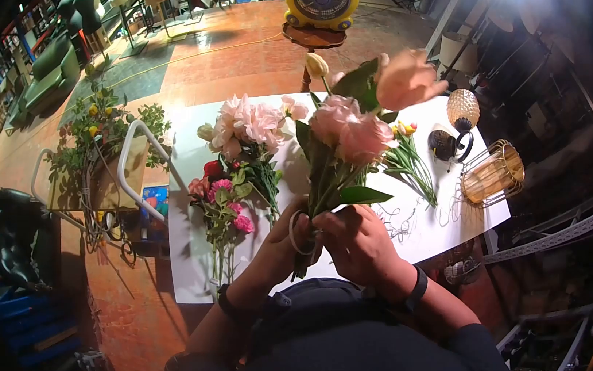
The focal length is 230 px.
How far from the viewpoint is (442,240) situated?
0.66 metres

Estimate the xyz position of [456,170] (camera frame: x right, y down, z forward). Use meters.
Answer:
(0.664, -0.053, 0.757)

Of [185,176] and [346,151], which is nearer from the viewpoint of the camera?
[346,151]

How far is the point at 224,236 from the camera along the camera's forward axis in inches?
23.55

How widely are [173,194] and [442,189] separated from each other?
0.96 meters

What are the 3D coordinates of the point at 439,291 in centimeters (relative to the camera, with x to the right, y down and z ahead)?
(21.1, 16.4, 26.0)

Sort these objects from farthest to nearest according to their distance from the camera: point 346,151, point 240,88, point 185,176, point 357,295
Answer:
point 240,88
point 185,176
point 357,295
point 346,151

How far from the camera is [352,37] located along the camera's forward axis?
7.274ft

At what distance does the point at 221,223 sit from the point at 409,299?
0.48 m

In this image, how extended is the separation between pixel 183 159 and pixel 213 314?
548mm

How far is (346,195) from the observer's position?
0.24 metres

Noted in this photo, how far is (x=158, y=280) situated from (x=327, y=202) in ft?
4.88

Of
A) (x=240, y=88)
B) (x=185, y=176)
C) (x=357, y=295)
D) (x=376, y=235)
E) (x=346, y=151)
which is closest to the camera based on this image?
(x=346, y=151)

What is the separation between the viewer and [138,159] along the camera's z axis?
21.49 inches

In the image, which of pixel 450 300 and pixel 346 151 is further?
pixel 450 300

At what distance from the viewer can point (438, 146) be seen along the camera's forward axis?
2.473 feet

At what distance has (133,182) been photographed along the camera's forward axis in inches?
20.44

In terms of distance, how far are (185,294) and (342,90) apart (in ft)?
2.16

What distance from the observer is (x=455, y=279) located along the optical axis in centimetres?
111.6

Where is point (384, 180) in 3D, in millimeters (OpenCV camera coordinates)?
(300, -17, 728)

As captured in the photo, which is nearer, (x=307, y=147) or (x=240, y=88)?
(x=307, y=147)

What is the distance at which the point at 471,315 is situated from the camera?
0.794 ft

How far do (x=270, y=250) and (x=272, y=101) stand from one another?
1.591 feet
